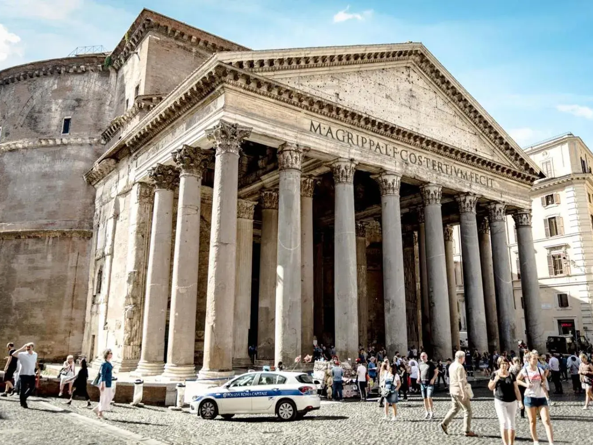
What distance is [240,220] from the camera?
17.5 metres

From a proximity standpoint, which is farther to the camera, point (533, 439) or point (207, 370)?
point (207, 370)

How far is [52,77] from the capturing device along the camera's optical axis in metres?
22.9

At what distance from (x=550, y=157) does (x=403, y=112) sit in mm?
18843

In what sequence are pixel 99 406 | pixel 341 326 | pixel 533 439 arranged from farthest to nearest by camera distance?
pixel 341 326
pixel 99 406
pixel 533 439

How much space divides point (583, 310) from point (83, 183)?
28294 millimetres

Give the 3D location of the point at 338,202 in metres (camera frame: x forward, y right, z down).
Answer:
(14.26, 1.28, -0.61)

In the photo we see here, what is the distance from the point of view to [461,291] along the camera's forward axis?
36118 millimetres

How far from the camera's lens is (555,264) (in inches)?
1154

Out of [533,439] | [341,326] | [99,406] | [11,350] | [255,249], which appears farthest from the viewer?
[255,249]

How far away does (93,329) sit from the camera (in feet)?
59.7

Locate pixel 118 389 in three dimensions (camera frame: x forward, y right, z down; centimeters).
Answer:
(1053, -408, 383)

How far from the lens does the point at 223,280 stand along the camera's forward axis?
11353mm

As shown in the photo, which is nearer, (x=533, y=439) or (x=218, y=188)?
(x=533, y=439)

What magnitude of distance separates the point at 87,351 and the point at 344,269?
1143 cm

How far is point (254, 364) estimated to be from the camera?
16.0m

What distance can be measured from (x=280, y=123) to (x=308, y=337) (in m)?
7.14

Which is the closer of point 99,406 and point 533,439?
point 533,439

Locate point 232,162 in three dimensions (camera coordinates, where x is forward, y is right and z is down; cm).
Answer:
(1222, -169, -158)

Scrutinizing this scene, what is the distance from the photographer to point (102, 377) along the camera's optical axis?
858cm

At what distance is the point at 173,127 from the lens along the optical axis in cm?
1452

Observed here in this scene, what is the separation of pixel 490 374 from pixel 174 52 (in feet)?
56.8

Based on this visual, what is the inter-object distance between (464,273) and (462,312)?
21205 millimetres
